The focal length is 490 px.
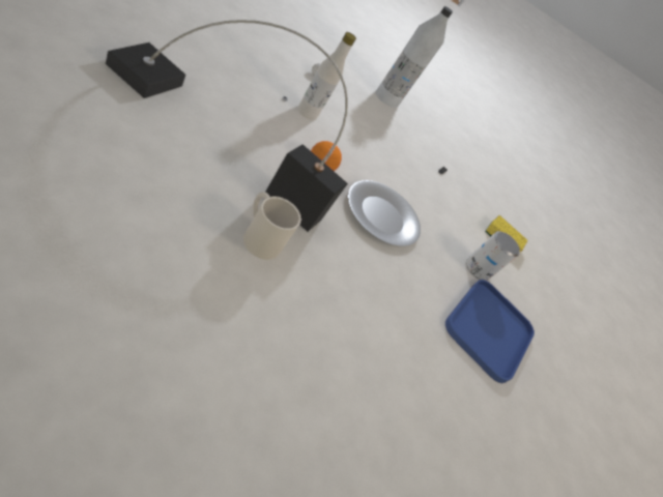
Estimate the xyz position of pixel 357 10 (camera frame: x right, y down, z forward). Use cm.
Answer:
(10.2, -92.6, 191.4)

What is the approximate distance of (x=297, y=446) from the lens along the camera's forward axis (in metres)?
0.727

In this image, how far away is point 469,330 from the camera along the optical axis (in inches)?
42.18

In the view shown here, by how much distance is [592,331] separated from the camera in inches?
51.71

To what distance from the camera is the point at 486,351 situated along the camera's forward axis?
1057 mm

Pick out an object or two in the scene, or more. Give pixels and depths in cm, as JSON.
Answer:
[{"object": "mug", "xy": [266, 233], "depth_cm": 86.5}, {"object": "can", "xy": [492, 256], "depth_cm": 115.6}, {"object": "tray", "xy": [490, 330], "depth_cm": 110.6}, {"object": "plate", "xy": [384, 212], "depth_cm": 118.3}]

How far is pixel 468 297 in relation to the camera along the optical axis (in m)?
1.141

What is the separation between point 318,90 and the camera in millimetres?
1218

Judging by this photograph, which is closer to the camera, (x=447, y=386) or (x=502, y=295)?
(x=447, y=386)

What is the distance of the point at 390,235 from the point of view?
1131 mm

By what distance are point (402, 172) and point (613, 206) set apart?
43.04 inches

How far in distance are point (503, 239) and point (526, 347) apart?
9.81 inches

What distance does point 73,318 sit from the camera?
0.679 meters

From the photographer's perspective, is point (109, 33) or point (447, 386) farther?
point (109, 33)

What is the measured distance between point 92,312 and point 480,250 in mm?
858

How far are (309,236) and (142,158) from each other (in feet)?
1.167

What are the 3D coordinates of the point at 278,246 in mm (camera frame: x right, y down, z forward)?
(-98, -3, 894)

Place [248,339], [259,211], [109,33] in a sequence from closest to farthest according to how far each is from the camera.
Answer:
[248,339] → [259,211] → [109,33]
